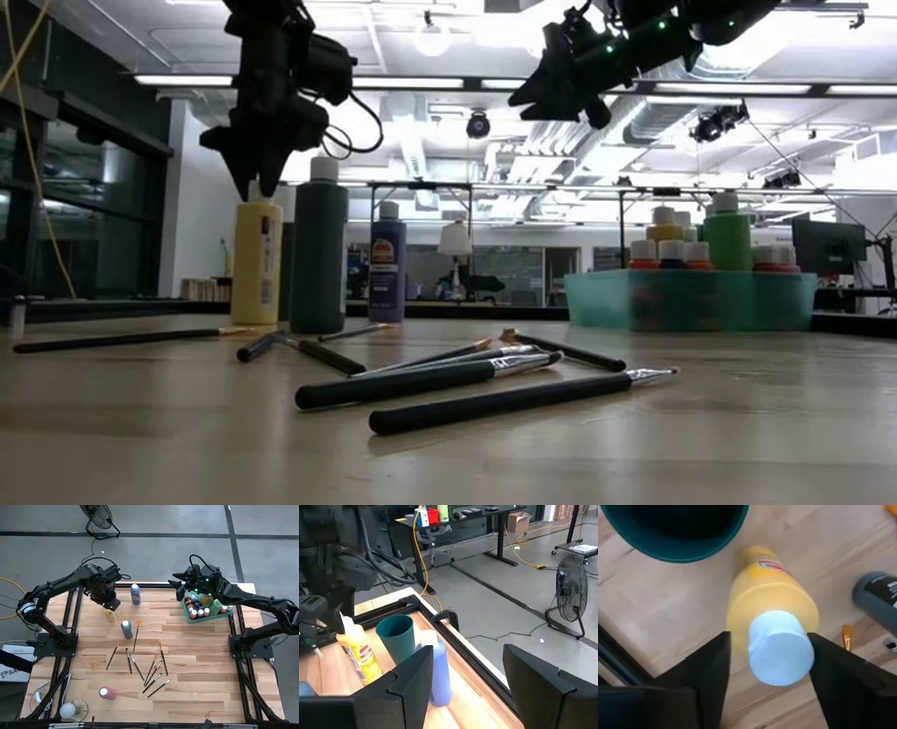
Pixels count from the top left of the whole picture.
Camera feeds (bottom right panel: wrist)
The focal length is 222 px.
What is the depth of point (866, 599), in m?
0.23
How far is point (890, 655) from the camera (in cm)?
28.9
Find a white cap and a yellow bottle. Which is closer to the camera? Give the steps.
White cap: at (781, 649), depth ≈ 8.7 cm
Yellow bottle: at (768, 592), depth ≈ 10.8 cm
Depths: 8.7 < 10.8
Closer to the camera: white cap
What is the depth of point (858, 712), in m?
0.06
